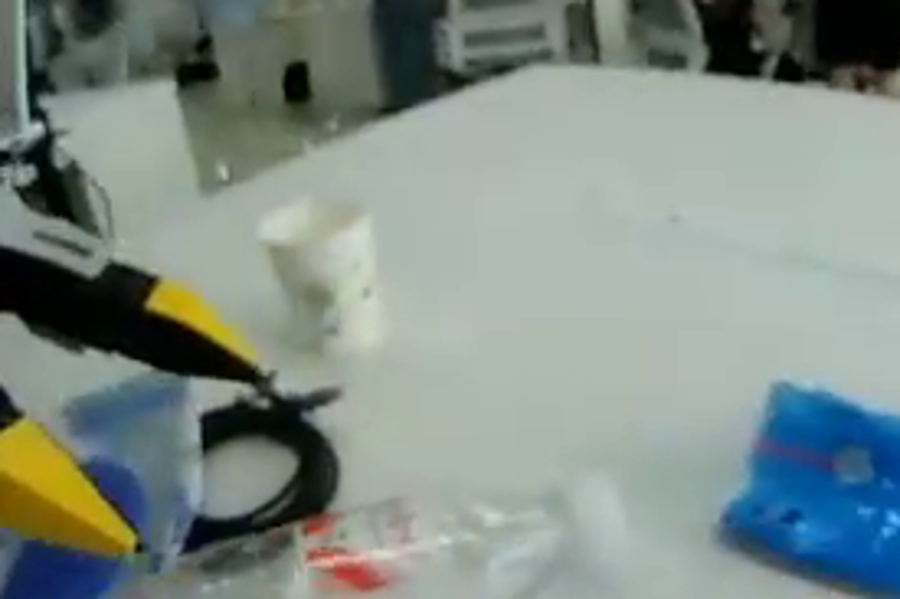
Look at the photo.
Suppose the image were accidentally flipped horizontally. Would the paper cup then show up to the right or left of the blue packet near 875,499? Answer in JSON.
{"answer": "right"}
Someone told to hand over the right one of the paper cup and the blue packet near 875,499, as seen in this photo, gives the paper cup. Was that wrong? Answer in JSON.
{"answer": "yes"}
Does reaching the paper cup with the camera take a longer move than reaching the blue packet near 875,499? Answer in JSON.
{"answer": "yes"}
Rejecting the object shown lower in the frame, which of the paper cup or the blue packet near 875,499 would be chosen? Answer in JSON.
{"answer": "the paper cup"}
